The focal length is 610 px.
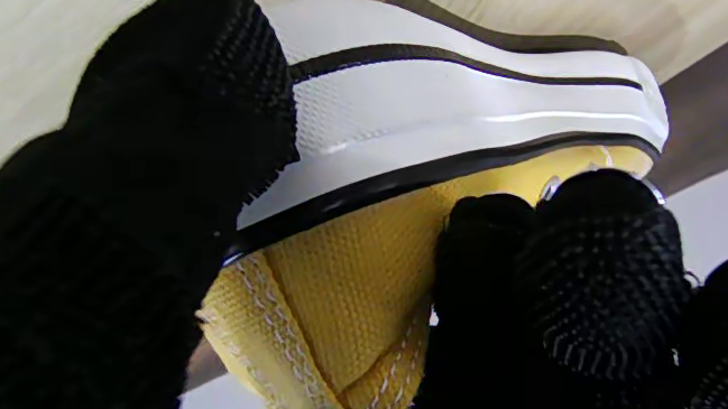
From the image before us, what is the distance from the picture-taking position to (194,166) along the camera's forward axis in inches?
2.77

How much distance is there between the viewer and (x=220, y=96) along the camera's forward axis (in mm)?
76

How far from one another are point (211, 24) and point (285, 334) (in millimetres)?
49

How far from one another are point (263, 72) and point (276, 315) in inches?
1.55

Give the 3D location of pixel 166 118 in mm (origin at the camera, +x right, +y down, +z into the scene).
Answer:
(-21, -9, 71)

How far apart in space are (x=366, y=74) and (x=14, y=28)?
0.34m

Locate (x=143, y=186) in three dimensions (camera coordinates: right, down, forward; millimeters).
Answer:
(-22, -2, 65)

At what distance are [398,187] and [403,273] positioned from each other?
0.01 metres

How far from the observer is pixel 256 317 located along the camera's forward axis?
10.1 cm

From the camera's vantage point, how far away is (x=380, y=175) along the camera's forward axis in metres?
0.10

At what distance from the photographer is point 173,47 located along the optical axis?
7.7 cm

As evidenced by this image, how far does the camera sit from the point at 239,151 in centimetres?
7.7

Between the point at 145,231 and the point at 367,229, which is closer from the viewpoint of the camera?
the point at 145,231

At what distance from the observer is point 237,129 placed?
0.08 metres

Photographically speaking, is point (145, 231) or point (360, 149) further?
point (360, 149)

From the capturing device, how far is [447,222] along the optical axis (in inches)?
4.41

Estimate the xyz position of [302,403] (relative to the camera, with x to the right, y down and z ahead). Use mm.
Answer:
(-10, 33, 103)

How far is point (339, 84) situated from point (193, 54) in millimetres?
35

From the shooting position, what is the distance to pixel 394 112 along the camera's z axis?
110 mm
